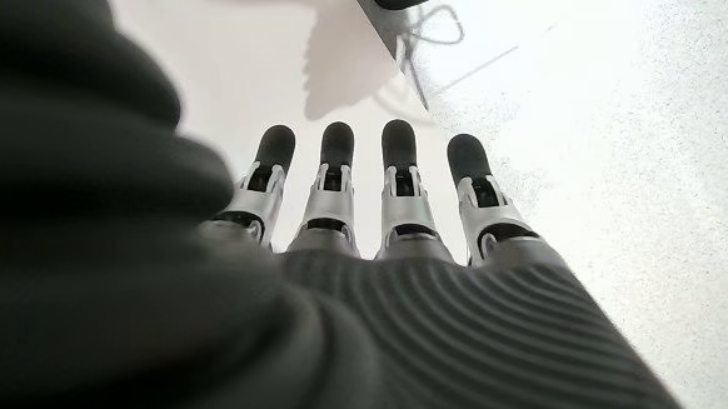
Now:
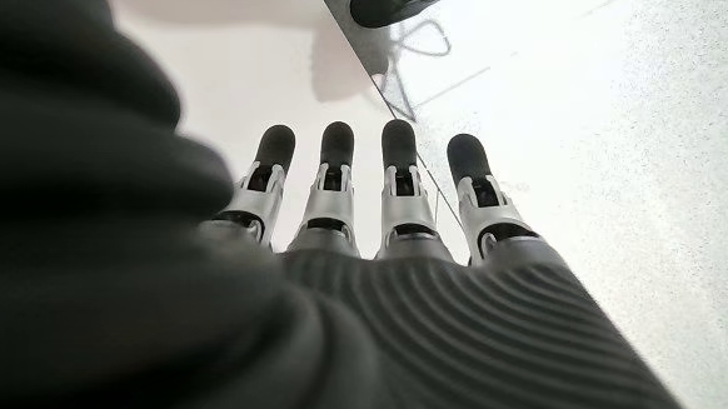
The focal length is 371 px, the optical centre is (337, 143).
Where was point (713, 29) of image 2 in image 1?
out of view
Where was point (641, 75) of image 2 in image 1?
[677, 50]
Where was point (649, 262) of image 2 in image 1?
[685, 242]
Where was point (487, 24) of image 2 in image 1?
[514, 2]
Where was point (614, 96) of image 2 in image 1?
[649, 73]
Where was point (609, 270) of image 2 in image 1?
[643, 251]
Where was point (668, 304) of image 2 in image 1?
[704, 284]
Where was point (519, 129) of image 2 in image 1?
[549, 109]
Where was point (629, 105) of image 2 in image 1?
[665, 81]
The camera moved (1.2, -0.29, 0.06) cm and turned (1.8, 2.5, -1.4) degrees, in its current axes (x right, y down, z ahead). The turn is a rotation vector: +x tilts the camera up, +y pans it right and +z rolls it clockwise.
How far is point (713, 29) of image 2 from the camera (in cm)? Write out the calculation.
In image 1: out of view, so can't triangulate
Depth ≈ 40.5 cm
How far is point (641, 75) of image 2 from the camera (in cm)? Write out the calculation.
In image 1: (677, 50)
Lens distortion: small
Corrected for the turn = (677, 50) rotated by (-1.8, -2.5, 1.4) degrees = (648, 73)
Parallax in x = 648 − 641 = 7 px, too small to triangulate
Depth ≈ 43.4 cm
